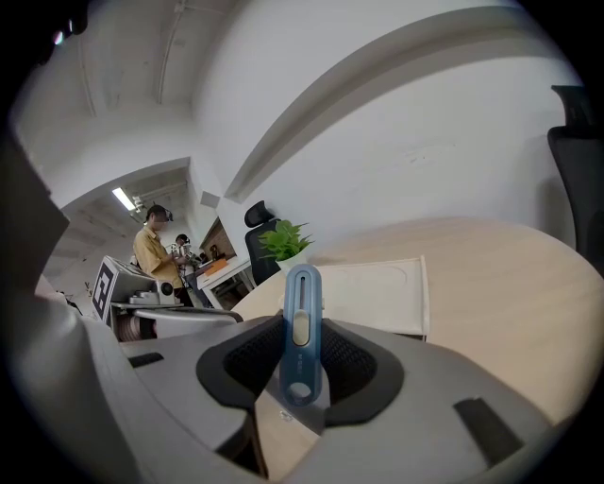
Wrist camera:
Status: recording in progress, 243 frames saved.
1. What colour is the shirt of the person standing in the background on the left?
The person's shirt is yellow.
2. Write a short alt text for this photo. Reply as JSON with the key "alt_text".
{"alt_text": "Fisheye view of a gripper holding a small slim tool above a round table, with a potted plant and people in the background."}
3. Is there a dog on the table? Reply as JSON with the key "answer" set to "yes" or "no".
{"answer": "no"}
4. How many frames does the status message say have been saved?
The status message says 243 frames have been saved.
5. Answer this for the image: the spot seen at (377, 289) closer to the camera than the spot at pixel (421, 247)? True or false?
True.
